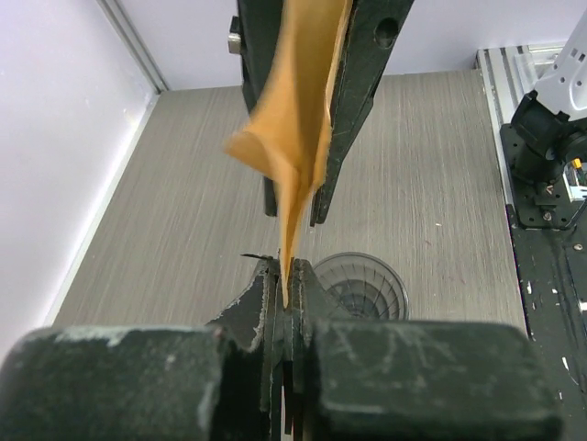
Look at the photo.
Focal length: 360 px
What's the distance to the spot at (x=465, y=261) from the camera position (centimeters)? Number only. 50.5
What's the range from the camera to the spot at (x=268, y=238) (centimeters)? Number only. 58.9
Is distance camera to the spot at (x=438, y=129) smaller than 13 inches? no
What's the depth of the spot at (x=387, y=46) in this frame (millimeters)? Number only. 134
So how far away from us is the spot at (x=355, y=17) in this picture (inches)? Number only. 5.0
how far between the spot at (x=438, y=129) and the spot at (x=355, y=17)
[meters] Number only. 0.570
